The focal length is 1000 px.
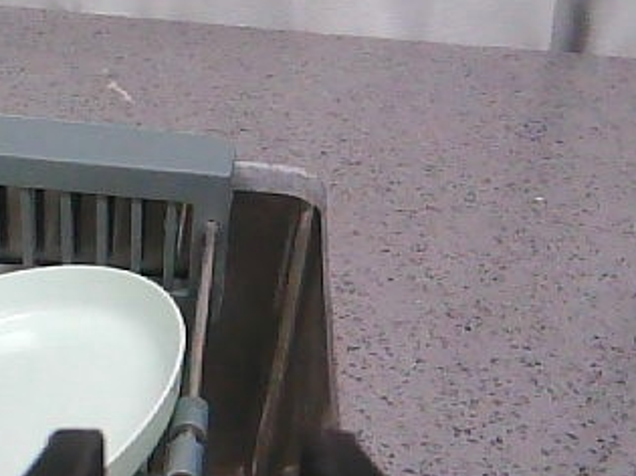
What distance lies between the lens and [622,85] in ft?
1.974

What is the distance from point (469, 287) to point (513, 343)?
3.8 centimetres

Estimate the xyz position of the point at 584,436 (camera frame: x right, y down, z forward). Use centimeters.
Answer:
(8.5, 6.5, 33.1)

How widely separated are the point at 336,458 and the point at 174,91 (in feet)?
1.481

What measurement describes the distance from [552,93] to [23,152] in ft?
0.993

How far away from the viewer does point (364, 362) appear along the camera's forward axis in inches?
13.98

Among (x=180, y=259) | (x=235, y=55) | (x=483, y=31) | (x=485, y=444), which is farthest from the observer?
(x=483, y=31)

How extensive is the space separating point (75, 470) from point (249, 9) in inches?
21.90

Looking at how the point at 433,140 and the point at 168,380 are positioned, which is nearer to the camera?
the point at 168,380

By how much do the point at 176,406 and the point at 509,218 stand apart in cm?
19.2

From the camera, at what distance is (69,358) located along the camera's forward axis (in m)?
0.395

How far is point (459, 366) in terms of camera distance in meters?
0.358

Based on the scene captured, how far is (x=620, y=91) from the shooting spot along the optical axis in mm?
596

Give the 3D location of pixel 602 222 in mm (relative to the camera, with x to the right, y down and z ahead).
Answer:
(126, -6, 462)

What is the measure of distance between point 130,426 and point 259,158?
17.8cm

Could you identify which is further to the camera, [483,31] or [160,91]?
[483,31]

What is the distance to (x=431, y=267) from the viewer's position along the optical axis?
1.359 ft

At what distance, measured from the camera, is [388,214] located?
44.8 cm

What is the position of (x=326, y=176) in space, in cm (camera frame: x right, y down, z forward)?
(0.4, -2.9, 47.4)

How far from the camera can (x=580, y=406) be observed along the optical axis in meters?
0.346

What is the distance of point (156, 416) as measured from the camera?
31.6 centimetres

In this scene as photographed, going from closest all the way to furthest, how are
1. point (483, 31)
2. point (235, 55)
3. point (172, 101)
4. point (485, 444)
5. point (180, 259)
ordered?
point (485, 444), point (180, 259), point (172, 101), point (235, 55), point (483, 31)

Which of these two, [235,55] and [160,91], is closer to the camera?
[160,91]
